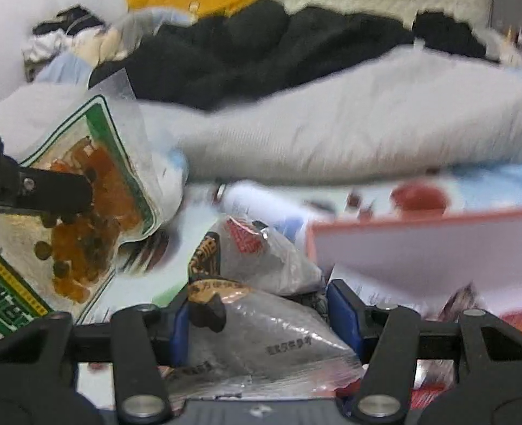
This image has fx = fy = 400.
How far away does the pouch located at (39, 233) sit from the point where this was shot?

About 163 mm

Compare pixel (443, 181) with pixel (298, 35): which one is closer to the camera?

Pixel (443, 181)

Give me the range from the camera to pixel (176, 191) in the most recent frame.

About 533 mm

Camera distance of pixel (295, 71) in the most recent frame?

About 772 mm

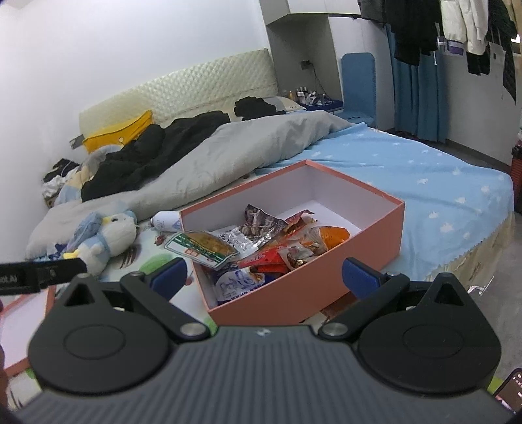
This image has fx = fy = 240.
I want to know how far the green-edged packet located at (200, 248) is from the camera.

About 394 mm

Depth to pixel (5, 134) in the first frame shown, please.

About 714 mm

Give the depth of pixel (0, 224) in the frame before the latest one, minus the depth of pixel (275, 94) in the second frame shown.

-1940 mm

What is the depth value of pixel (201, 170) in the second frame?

About 805 mm

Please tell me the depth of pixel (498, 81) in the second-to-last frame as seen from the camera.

About 707 mm

